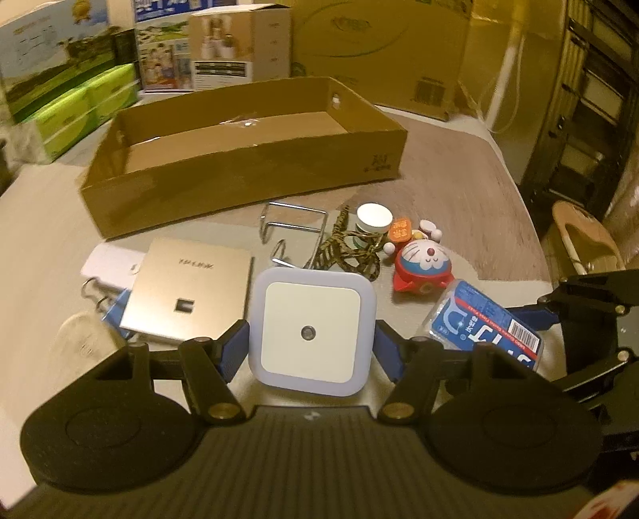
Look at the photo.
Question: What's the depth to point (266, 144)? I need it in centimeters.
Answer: 24.5 centimeters

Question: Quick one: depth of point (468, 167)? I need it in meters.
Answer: 0.382 meters

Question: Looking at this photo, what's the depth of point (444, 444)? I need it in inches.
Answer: 1.8 inches

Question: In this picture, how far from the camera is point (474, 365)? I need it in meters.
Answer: 0.074 meters

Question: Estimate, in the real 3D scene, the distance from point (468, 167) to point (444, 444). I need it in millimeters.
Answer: 426 millimeters

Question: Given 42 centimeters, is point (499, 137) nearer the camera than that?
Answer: No

